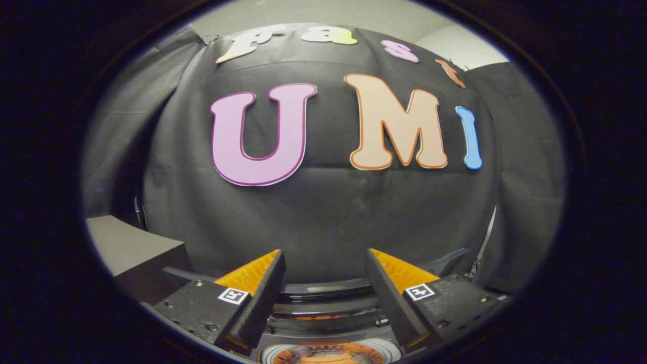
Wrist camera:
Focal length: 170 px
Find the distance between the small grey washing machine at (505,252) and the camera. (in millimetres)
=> no small grey washing machine visible
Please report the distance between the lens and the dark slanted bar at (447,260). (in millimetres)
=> 441
